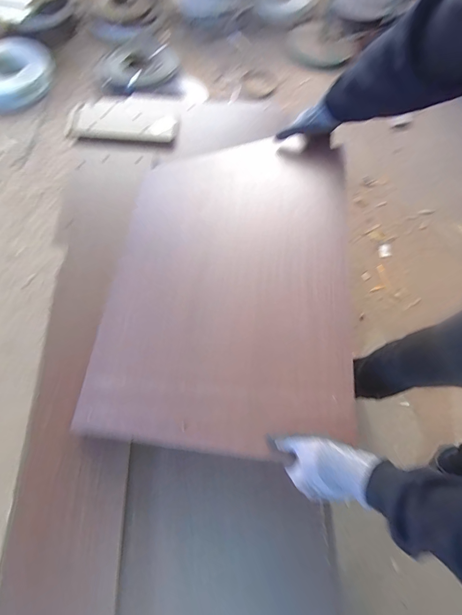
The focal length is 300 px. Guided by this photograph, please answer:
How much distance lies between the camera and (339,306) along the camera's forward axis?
0.54m

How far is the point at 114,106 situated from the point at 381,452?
157.6 cm

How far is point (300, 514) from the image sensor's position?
2.103 feet

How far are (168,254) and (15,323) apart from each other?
831 mm

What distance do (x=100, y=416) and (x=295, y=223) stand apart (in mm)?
549

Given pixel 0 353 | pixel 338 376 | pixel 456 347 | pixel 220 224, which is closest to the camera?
pixel 338 376

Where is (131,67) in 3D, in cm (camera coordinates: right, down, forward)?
(-54.3, -130.9, 165.5)

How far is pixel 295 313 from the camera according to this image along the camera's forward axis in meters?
0.56

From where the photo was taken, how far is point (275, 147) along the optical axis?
0.73 m

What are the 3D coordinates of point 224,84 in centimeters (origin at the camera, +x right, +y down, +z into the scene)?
(-3.6, -128.0, 174.4)

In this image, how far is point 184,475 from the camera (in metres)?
0.63

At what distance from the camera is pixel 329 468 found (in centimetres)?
39.4

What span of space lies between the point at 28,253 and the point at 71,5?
1.52m

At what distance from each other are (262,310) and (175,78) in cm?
173.1

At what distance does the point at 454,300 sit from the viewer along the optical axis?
1.27 metres

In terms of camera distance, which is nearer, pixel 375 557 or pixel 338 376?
pixel 338 376

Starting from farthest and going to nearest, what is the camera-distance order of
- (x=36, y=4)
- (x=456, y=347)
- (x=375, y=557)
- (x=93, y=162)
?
(x=36, y=4) → (x=375, y=557) → (x=93, y=162) → (x=456, y=347)

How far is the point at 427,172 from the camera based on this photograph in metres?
1.54

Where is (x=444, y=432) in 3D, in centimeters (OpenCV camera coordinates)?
(76.6, 44.9, 108.7)

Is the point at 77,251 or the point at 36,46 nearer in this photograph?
the point at 77,251

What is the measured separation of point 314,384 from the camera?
494 mm

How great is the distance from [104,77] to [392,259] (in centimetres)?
178.0
